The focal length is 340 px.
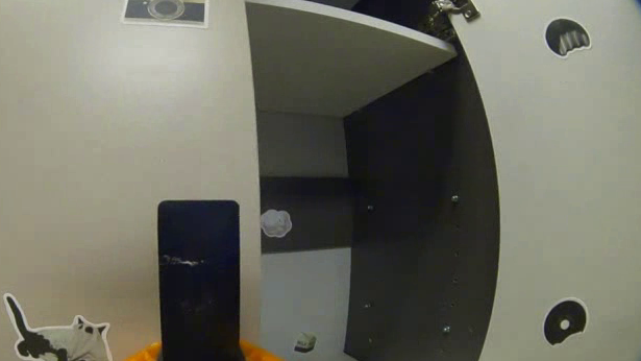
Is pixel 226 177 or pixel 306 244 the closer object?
pixel 226 177

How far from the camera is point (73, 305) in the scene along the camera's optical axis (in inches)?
4.28

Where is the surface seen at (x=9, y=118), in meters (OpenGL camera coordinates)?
(-0.143, 0.038, -0.105)

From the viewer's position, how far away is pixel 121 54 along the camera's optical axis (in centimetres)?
13.7

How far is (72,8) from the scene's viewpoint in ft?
0.414

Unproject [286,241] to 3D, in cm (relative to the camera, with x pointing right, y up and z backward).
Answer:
(-5.0, -10.5, -50.2)

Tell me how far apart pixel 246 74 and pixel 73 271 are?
142 millimetres

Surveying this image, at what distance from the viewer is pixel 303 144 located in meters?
0.531

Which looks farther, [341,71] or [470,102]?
[341,71]

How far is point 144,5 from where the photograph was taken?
0.147 metres

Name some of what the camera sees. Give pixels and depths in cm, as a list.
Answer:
- dark handle [198, 315]: 10.4 cm

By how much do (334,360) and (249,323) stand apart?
443mm

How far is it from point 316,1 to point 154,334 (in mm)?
518

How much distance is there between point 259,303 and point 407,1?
16.33 inches

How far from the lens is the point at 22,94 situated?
109 millimetres

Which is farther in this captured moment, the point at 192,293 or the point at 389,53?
the point at 389,53

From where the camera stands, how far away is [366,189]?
51.5cm

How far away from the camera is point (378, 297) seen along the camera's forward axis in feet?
1.531
